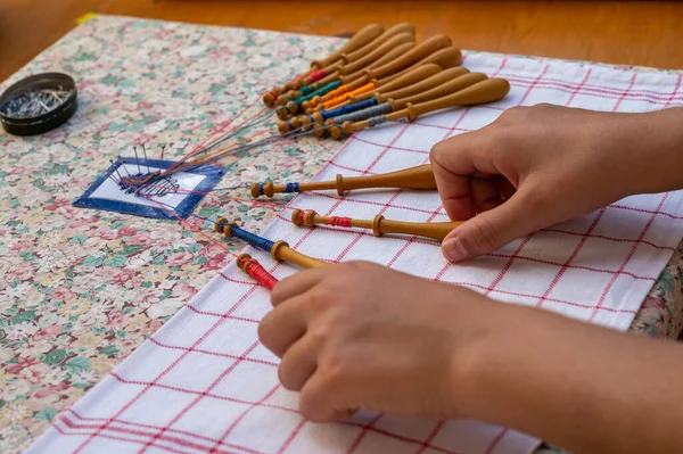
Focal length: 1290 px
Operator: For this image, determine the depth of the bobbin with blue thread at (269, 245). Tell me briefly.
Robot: The depth is 61.4 cm.
